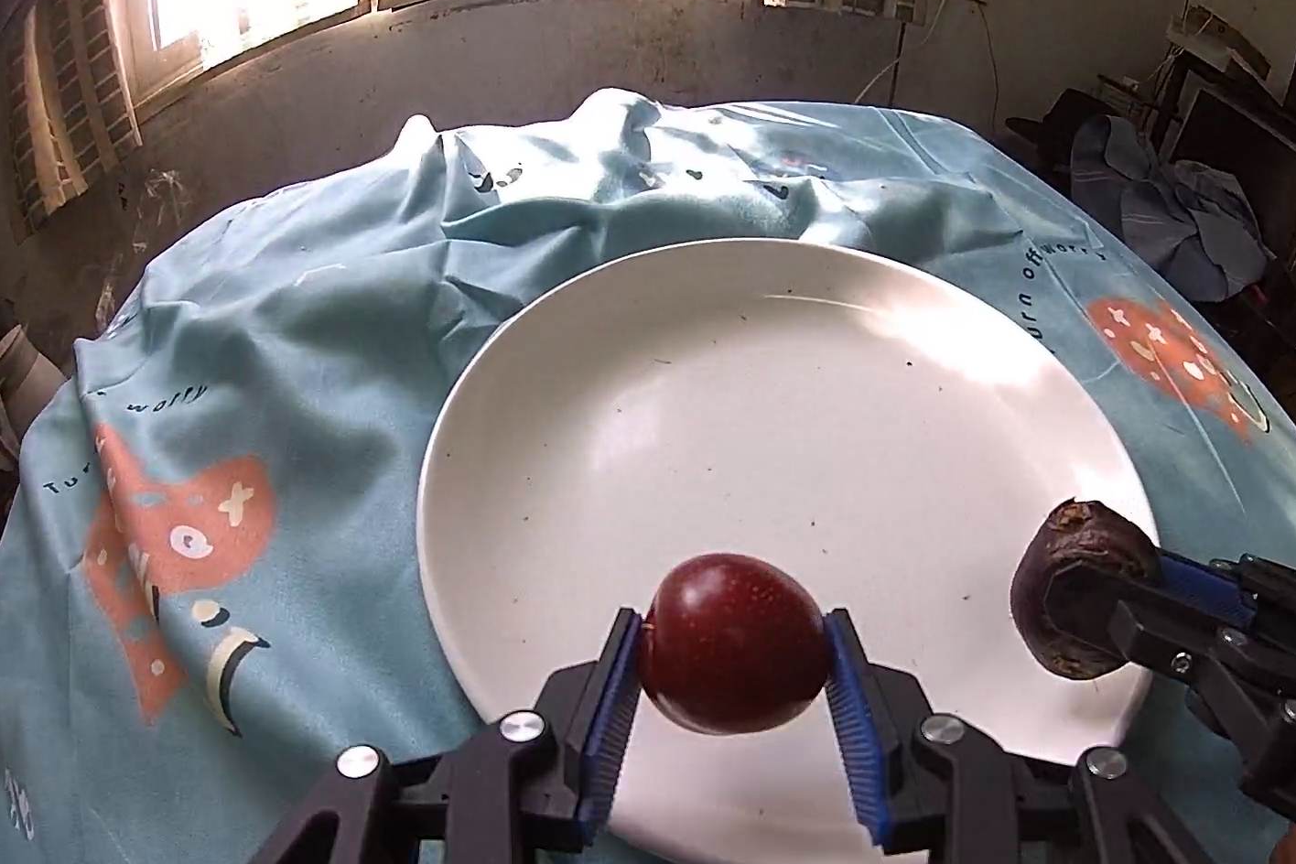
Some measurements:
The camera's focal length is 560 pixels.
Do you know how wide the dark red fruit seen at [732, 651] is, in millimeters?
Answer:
roughly 36 mm
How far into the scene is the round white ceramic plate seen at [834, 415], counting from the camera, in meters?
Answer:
roughly 0.222 m
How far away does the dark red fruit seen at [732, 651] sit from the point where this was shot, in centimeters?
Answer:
roughly 9.4 cm
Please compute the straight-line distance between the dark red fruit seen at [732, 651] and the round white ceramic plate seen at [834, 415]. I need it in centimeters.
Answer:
roughly 14.4 cm
